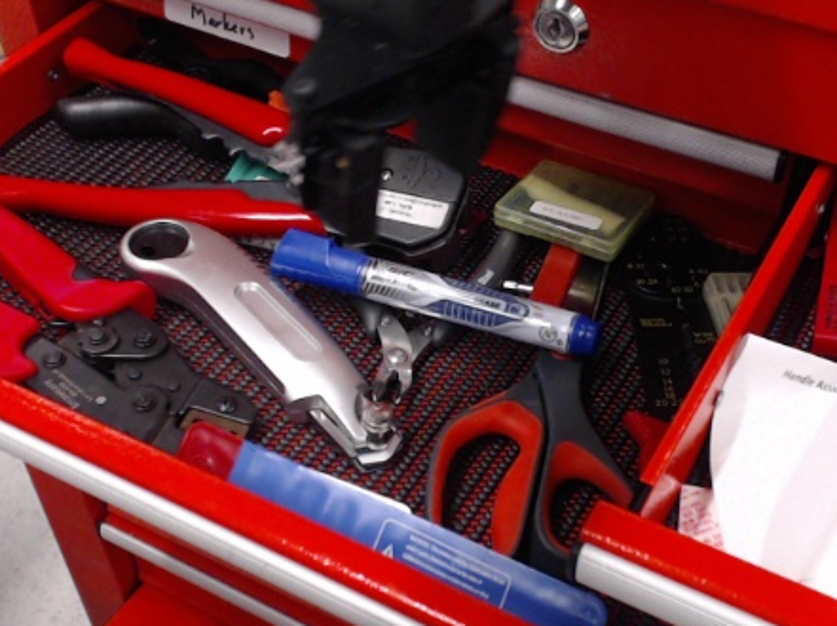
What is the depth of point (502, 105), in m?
0.378
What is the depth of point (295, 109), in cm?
30.5
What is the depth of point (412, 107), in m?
0.349
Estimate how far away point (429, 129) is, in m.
0.398
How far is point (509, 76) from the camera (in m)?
0.368
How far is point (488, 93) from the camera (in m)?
0.370
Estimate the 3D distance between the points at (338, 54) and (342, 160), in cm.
2.9
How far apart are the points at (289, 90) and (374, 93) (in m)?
0.038
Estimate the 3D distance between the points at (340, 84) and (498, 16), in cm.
7.2
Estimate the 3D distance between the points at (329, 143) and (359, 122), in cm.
1.0
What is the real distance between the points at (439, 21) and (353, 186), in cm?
5.2
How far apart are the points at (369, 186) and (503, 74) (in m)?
0.062
